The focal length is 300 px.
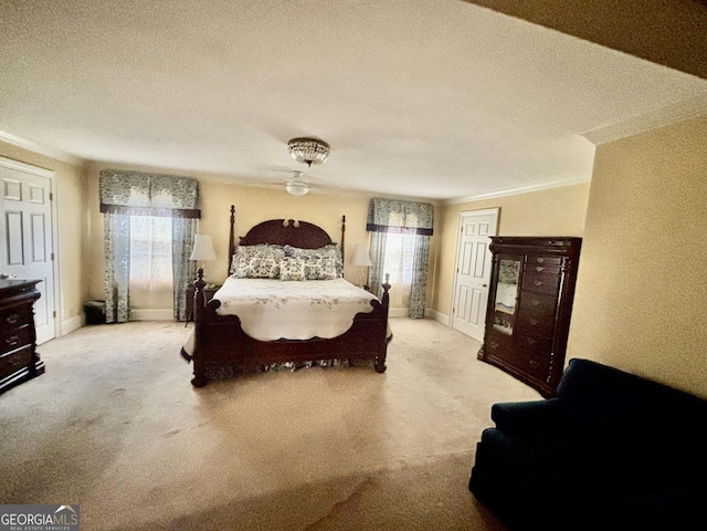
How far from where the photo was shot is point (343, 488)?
5.38 ft

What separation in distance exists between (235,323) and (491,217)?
12.3ft

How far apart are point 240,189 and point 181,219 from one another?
94 centimetres

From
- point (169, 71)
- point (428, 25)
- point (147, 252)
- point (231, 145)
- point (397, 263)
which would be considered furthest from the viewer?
point (397, 263)

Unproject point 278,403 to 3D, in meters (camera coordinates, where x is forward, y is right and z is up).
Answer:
(2.46, -0.62, -1.14)

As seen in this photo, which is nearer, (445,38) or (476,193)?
(445,38)

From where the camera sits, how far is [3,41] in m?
1.37

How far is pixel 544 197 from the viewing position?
11.7 ft

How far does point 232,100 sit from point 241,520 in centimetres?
231

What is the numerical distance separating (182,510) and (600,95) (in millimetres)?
2995

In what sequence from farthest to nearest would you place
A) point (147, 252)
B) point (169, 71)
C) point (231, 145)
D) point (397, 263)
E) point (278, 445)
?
point (397, 263) → point (147, 252) → point (231, 145) → point (278, 445) → point (169, 71)

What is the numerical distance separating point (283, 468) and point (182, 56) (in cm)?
227

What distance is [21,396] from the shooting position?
91.4 inches

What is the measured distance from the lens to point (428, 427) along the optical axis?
7.38ft

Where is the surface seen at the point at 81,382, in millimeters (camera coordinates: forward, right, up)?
(2590, -2384, -1021)

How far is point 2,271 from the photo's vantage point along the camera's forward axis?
2787 millimetres

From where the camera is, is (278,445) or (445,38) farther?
(278,445)

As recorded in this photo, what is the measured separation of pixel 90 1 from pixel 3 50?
791 mm

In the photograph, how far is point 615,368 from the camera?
176 centimetres

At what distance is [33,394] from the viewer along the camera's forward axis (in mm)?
2363

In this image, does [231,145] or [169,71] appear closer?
[169,71]

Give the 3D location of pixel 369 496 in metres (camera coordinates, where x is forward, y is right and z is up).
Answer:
(1.60, 0.09, -1.25)

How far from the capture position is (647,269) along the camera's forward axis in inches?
69.6
